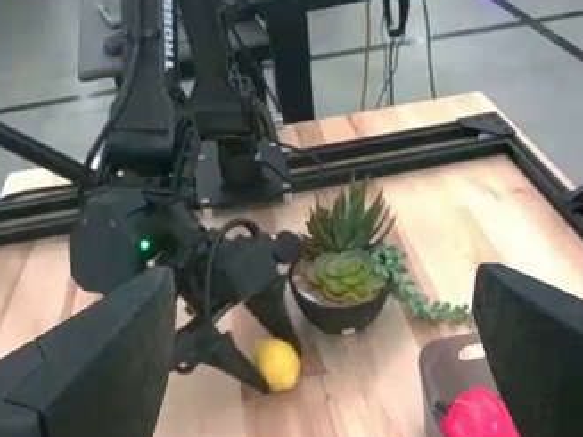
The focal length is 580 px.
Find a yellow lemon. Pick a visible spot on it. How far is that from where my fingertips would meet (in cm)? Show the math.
Where the fingertips would meet: at (327, 286), depth ≈ 10.9 cm
Yellow lemon: at (275, 355), depth ≈ 52.6 cm
Ahead = object depth − fingertip depth = 52.6 − 10.9 = 41.7 cm
Right of the fingertips ≈ -0.7 cm
Down from the fingertips ≈ 13.4 cm
Straight-line distance = √(ahead² + right² + down²) = √(41.7² + (-0.7)² + 13.4²) = 43.8 cm
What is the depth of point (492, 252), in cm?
65.0
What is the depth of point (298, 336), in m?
0.59
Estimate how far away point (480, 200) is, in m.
0.72
